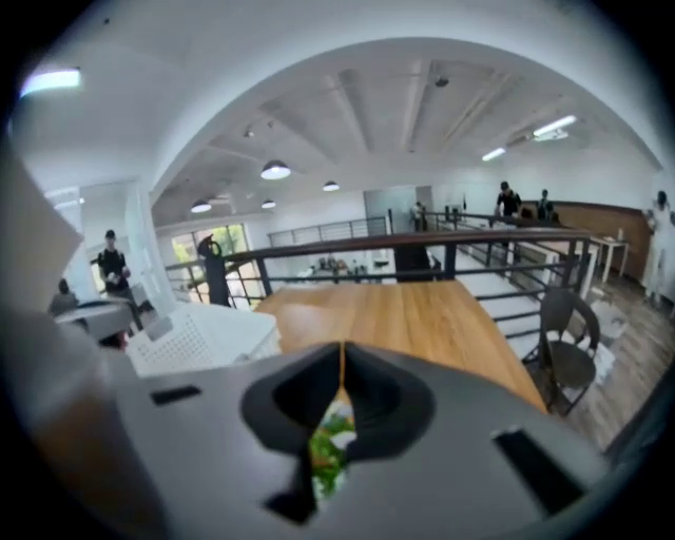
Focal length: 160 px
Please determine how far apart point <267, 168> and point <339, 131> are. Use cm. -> 294.0
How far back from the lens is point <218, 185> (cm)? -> 446.5
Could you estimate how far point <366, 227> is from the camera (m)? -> 6.601
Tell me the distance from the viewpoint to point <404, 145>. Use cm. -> 438.5
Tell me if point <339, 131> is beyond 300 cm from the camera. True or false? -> True
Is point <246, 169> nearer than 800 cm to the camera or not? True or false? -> True
